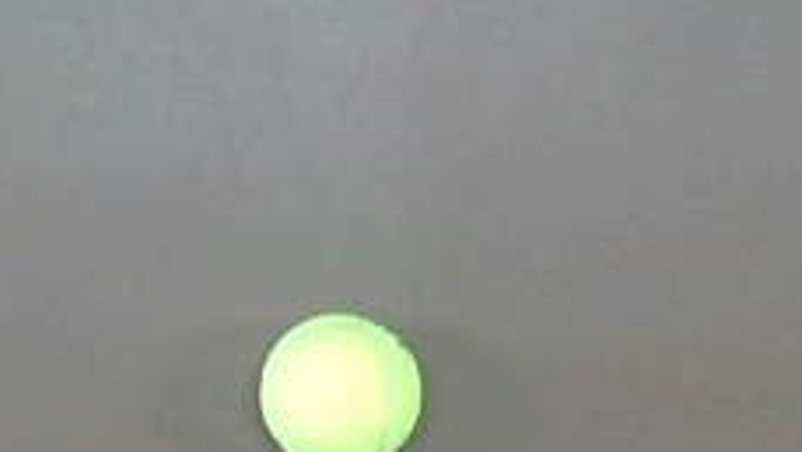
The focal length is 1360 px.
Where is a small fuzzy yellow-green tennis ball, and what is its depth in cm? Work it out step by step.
Pixel: (337, 390)
Edges: (260, 392), (422, 392)
Apparent size = 422 − 260 = 162 px
Real size ≈ 6.5 cm
Depth = focal length × real size ÷ apparent size = 1360 × 6.5 ÷ 162 = 54.6 cm
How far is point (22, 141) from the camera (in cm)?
56.9
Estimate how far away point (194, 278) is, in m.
0.580
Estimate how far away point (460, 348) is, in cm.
58.8
